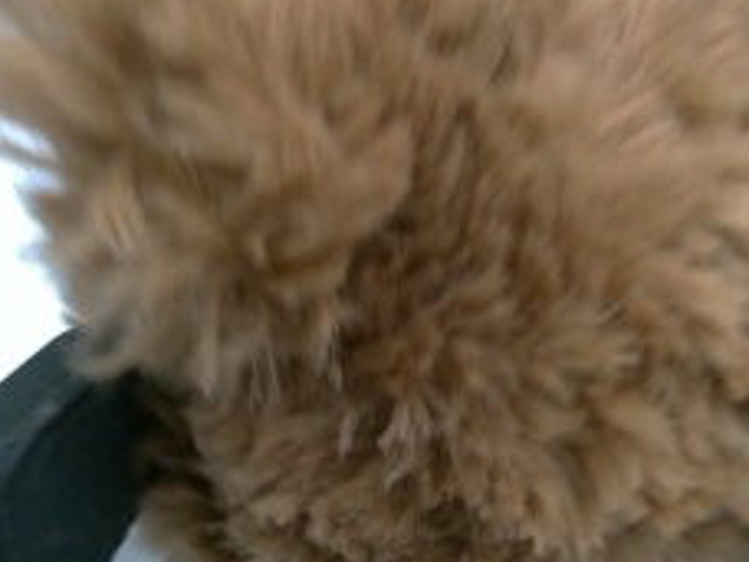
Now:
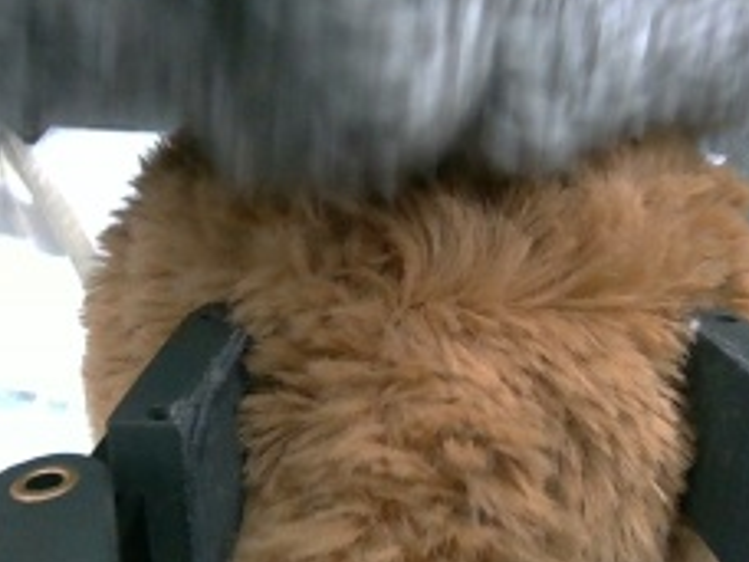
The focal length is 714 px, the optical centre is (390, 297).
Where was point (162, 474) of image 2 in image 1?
on the gripper
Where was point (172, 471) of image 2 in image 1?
on the gripper
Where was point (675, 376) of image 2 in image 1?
moved
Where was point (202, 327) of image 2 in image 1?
on the gripper
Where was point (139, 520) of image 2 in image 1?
on the gripper
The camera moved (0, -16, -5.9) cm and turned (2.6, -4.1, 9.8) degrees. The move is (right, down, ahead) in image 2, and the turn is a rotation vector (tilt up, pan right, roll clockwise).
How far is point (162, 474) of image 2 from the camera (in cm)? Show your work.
Match in image 1: it moves with the camera, so can't triangulate
Depth ≈ 7.0 cm
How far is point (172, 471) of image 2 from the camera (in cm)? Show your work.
Match in image 1: it moves with the camera, so can't triangulate
Depth ≈ 7.0 cm
